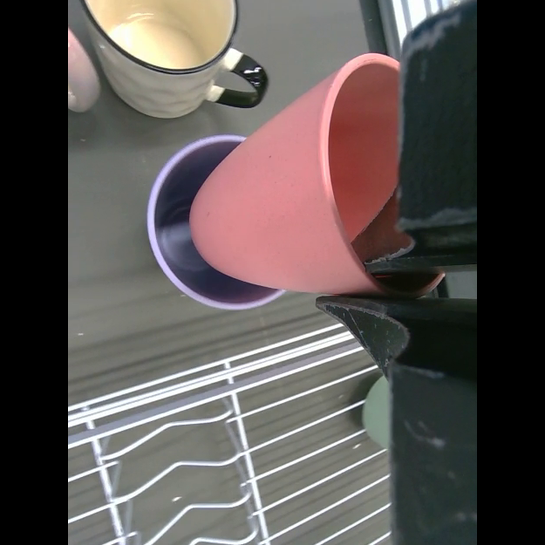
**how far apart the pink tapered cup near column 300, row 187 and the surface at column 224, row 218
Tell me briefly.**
Somewhere around 5.1 cm.

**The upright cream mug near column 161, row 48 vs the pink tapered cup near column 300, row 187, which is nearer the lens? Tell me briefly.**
The pink tapered cup.

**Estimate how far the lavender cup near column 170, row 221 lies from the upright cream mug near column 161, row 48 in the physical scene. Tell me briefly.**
Approximately 14.1 cm.

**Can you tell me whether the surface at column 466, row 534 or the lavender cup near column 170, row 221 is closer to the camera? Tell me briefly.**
The surface at column 466, row 534 is nearer.

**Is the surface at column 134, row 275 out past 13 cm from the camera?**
yes

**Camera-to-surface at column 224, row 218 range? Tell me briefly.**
Maybe 13.8 cm.

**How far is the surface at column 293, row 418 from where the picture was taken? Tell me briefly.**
Roughly 32.4 cm.

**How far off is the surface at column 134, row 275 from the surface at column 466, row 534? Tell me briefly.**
About 27.8 cm apart.

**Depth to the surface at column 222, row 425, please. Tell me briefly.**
About 30.2 cm from the camera.

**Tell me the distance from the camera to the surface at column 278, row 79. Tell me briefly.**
30.8 cm.

